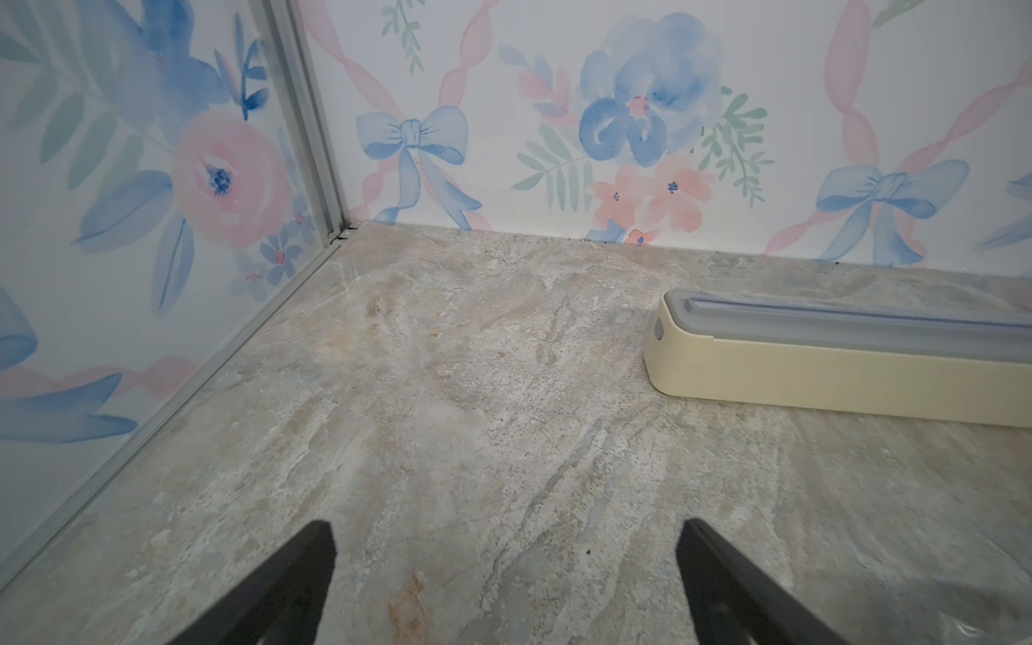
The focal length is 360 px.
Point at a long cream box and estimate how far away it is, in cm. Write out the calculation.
Location: (761, 355)
Endpoints: (836, 410), (845, 308)
Span in the image = sqrt((845 - 836)**2 + (410 - 308)**2) = 102 px
True span ~ 7.0 cm
Depth = focal length * true span / span in the image = 360 * 7.0 / 102 = 24.7 cm
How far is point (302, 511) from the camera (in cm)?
20.8
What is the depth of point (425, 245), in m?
0.44
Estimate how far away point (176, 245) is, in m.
0.32
